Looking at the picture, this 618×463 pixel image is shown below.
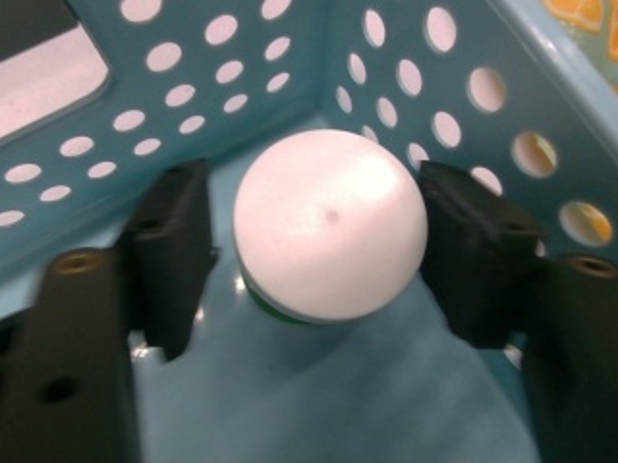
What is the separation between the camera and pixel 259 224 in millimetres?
80

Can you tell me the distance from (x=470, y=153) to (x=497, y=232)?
0.026 meters

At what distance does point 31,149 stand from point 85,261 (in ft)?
0.146

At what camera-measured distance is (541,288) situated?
0.235 feet

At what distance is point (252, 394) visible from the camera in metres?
0.128

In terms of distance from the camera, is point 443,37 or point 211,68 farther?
point 211,68

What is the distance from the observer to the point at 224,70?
11.0 centimetres

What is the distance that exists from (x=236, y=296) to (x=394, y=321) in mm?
52

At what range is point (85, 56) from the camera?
0.153 meters

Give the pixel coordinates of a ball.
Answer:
(329, 226)

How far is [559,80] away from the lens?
68mm

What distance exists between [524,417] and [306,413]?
6.7 centimetres

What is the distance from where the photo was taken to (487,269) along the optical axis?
0.075 m

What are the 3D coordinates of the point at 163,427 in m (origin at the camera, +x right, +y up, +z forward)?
(-0.044, -0.059, 0.123)

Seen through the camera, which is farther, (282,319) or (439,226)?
(282,319)

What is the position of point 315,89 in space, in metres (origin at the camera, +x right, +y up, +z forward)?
(0.002, 0.048, 0.142)

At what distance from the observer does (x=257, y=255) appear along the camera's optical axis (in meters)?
0.078

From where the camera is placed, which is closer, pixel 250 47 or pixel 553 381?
pixel 553 381
